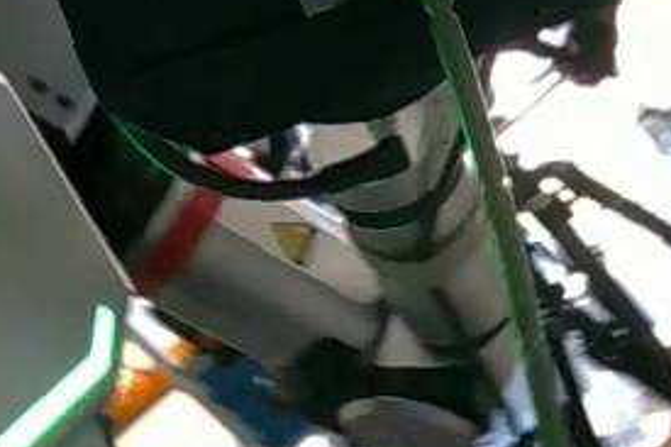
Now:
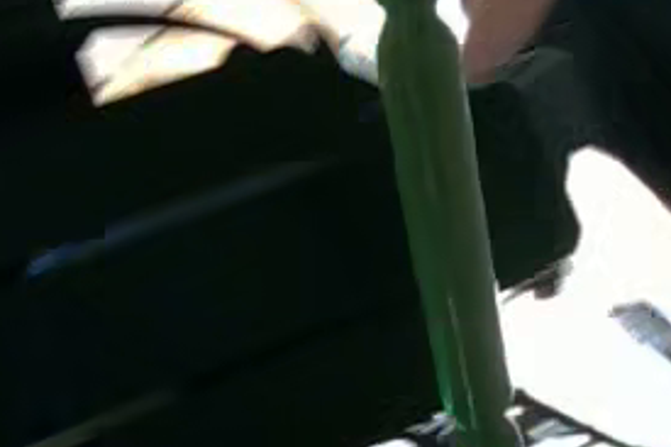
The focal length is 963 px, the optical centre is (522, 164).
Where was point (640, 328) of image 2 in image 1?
[666, 136]
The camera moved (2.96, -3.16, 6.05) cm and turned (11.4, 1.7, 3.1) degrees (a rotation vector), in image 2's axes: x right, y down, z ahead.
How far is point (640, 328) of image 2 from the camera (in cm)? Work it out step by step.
Match in image 1: (666, 136)
Lens distortion: small
With the camera's turn undone = (666, 136) rotated by (-11.4, -1.7, -3.1) degrees = (642, 322)
Parallax in y = 322 − 328 = -6 px, too small to triangulate
Estimated depth ≈ 439.2 cm
